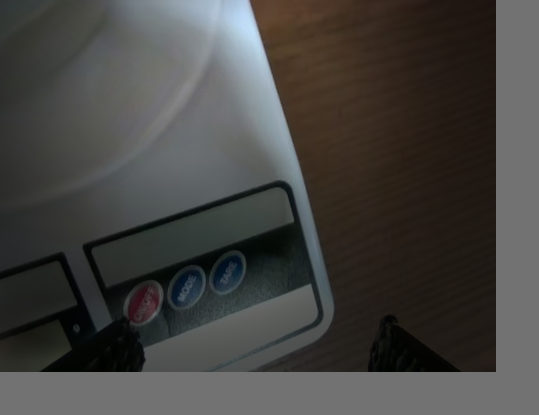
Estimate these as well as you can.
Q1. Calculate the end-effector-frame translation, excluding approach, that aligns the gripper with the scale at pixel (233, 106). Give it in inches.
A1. left: 0 inches and up: 2 inches

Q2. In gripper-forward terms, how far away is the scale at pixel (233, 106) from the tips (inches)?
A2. 2 inches

